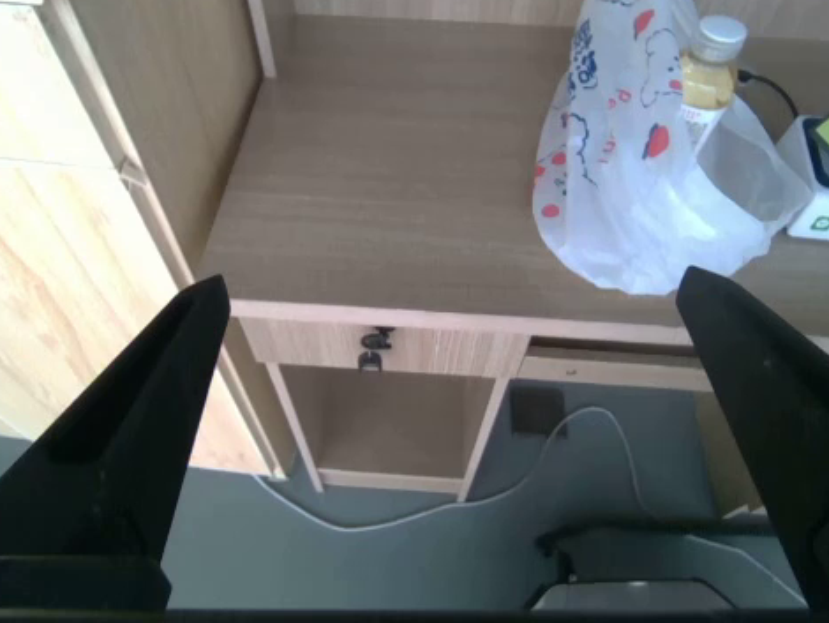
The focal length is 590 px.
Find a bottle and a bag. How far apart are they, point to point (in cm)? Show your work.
Bottle: at (716, 46), depth ≈ 46.6 cm
Bag: at (646, 214), depth ≈ 47.4 cm
Gap in the image plane ≈ 14.5 cm
Depth gap = 47.4 − 46.6 = 0.8 cm
Straight-line distance = √(gap in the image plane² + depth gap²) = √(14.5² + 0.8²) = 14.5 cm
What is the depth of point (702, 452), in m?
1.192
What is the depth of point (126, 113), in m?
0.446
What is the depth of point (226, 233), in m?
0.570
